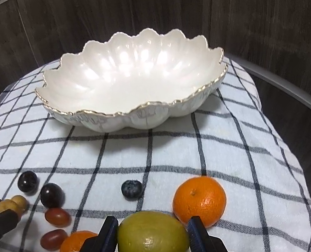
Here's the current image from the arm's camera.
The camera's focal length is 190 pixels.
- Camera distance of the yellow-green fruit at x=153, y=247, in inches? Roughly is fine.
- 3 inches
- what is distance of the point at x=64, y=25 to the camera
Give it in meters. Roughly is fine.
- 0.59 meters
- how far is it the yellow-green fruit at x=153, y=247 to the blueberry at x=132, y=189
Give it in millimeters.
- 96 millimeters
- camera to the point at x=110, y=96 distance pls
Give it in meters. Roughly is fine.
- 0.31 meters
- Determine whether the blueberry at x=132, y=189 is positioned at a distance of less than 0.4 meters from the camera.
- yes
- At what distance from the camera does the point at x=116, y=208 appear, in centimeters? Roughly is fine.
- 17 centimeters
